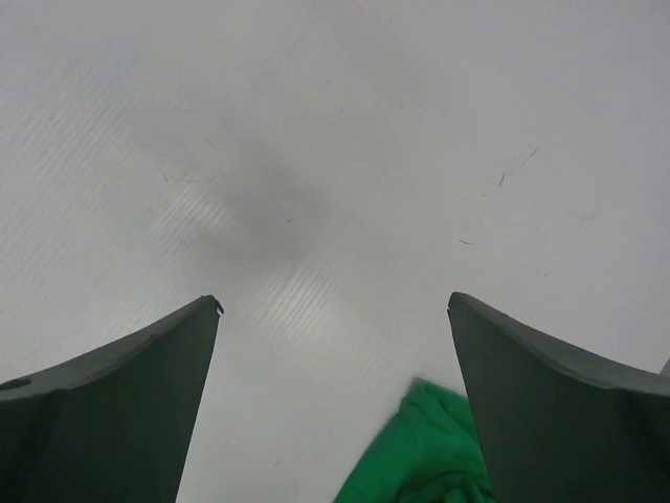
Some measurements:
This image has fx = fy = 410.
Between pixel (43, 156) and pixel (509, 319), the one lying at greater depth is pixel (43, 156).
Between pixel (616, 237) and pixel (466, 25), the one lying at greater depth is pixel (616, 237).
Between pixel (416, 293) and pixel (49, 406), the one lying at greater depth is pixel (416, 293).
Pixel (381, 288) sits 0.36 m from the camera.
